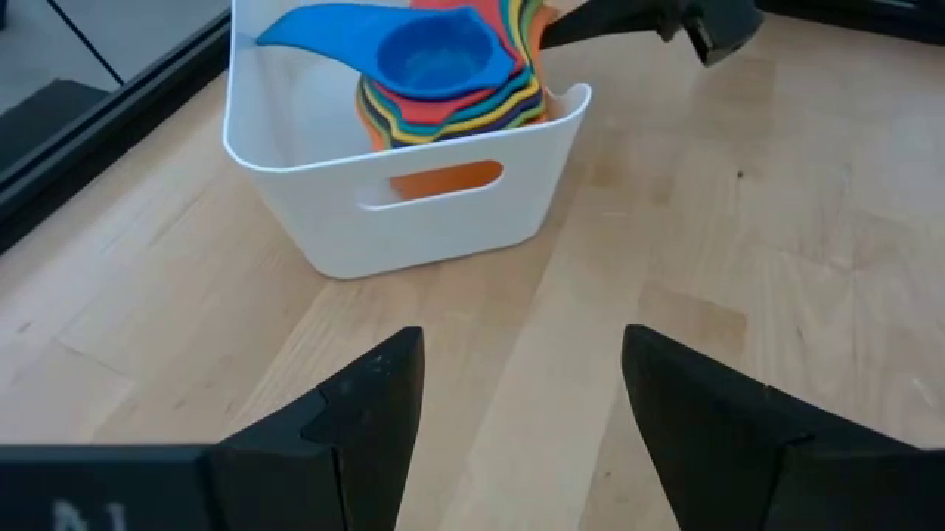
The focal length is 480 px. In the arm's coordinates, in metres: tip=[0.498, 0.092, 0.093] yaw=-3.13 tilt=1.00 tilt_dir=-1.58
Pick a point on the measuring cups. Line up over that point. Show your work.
Measuring cups: pixel (442, 74)
Spot straight below the gripper: (497, 464)
Gap right in the picture: about -0.024 m
Gap up in the picture: about 0.141 m
Picture right, in the arm's axes = (cos(yaw), sin(yaw)) = (cos(-3.13), sin(-3.13)) = (-1.000, -0.012)
Picture up, in the arm's axes = (-sin(yaw), cos(yaw)) = (0.012, -1.000)
Move = gap right * picture right + gap up * picture up = -0.024 * (-1.000, -0.012) + 0.141 * (0.012, -1.000) = (0.026, -0.141) m
New position = tip + move = (0.498, 0.092) + (0.026, -0.141) = (0.524, -0.049) m
Length of the move = sqrt(0.026^2 + (-0.141)^2) = 0.143 m
Lined up before the move (within 0.02 m)? 0.143 >= 0.02, so no
